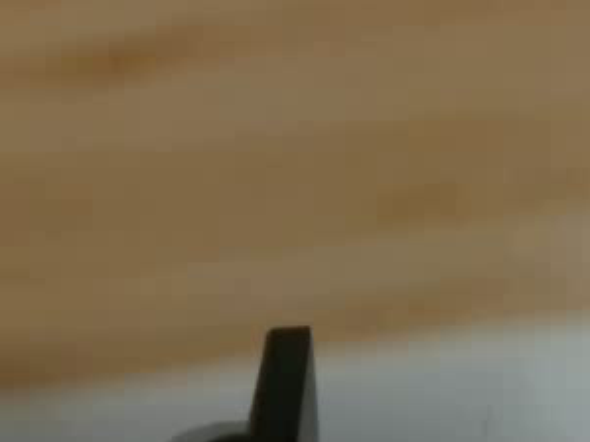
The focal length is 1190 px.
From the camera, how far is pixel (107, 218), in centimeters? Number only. 35.5
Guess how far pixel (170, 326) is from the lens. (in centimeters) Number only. 34.9
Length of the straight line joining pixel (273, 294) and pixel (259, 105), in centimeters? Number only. 5.6
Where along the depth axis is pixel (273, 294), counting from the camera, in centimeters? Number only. 34.7
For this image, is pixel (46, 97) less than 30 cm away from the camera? No.
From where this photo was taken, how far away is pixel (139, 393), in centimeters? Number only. 34.8
